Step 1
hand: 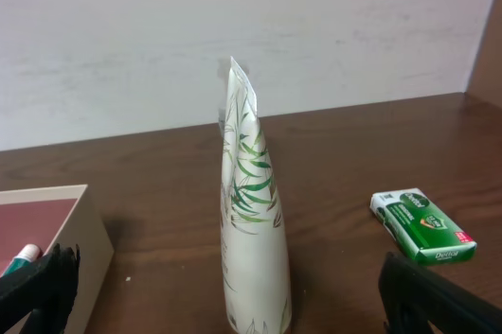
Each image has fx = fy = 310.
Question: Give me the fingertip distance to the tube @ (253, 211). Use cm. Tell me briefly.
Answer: That's about 7.5 cm.

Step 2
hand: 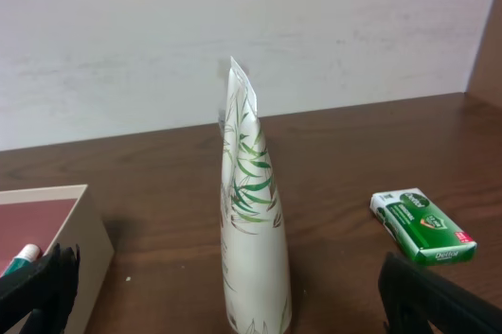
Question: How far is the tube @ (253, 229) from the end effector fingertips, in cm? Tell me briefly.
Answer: Looks like 7.9 cm.

